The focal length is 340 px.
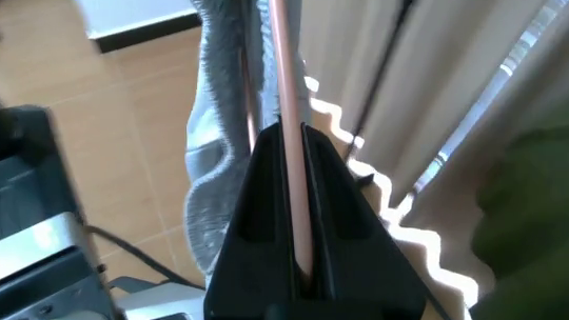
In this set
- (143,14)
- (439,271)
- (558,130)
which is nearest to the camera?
(558,130)

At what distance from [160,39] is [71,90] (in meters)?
0.514

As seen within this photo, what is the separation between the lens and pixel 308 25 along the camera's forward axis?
1304 millimetres

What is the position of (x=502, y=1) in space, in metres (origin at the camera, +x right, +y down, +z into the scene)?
(0.381, -0.278, 0.605)

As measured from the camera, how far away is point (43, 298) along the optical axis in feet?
1.236

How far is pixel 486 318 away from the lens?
0.672 m

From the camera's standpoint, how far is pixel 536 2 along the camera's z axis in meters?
0.577

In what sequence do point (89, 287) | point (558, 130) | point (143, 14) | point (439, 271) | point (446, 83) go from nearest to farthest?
point (89, 287) → point (558, 130) → point (446, 83) → point (439, 271) → point (143, 14)

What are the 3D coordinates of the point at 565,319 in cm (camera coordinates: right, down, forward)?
(36.8, 20.9, 47.0)

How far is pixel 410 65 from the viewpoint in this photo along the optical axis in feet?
3.155

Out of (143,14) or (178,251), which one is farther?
(143,14)

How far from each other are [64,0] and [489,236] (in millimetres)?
2406

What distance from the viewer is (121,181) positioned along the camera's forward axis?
1.318 m

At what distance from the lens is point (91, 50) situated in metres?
1.719

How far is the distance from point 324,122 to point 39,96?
4.402ft

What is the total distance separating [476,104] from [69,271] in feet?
2.639

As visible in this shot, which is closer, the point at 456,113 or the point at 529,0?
the point at 529,0

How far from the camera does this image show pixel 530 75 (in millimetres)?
619

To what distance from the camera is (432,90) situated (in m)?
0.876

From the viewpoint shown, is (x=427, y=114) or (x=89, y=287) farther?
(x=427, y=114)

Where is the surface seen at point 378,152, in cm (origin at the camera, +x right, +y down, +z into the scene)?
(34.9, -3.0, 128.8)

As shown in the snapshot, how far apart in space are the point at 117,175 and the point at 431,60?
1175 millimetres

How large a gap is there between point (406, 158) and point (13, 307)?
3.390 ft
